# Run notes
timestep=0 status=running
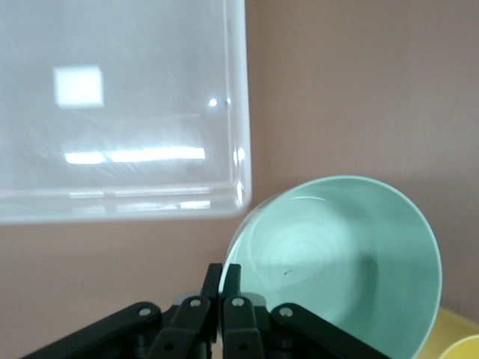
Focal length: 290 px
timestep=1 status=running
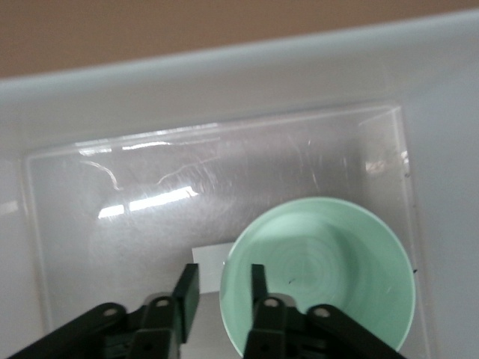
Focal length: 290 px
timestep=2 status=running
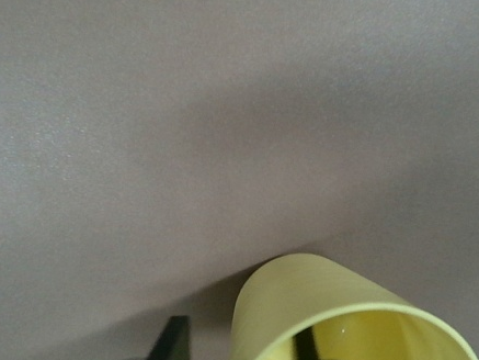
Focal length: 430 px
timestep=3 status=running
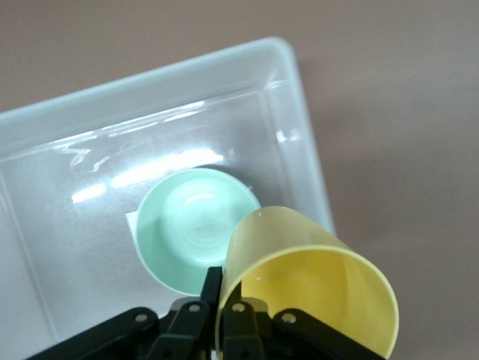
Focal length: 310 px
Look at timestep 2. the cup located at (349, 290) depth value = 12 cm
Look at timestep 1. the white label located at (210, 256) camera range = 22 cm
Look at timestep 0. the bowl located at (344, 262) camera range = 19 cm
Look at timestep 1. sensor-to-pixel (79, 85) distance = 13 cm
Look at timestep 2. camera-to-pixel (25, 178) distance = 18 cm
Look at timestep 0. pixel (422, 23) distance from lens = 28 cm
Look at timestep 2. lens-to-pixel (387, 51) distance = 19 cm
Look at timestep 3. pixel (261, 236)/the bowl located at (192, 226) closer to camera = pixel (261, 236)
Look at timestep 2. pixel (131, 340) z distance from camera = 19 cm
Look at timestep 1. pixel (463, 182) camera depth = 20 cm
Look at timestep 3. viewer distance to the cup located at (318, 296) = 18 cm
